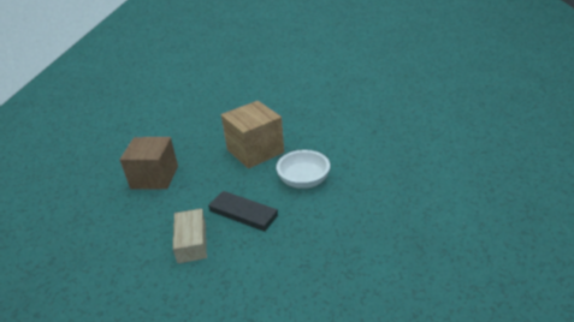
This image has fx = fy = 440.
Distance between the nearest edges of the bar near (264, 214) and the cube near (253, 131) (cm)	5.8
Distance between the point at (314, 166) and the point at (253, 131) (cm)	9.0
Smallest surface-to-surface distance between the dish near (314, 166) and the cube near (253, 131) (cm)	2.5
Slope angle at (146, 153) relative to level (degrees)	2
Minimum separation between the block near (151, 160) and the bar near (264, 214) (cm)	7.1
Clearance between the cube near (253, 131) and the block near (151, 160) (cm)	6.9
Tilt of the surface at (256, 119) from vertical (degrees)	88
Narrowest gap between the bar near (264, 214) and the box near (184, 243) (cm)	1.7
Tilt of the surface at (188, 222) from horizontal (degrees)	0
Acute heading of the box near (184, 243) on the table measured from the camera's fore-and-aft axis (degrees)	8
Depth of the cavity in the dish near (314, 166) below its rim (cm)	1.3
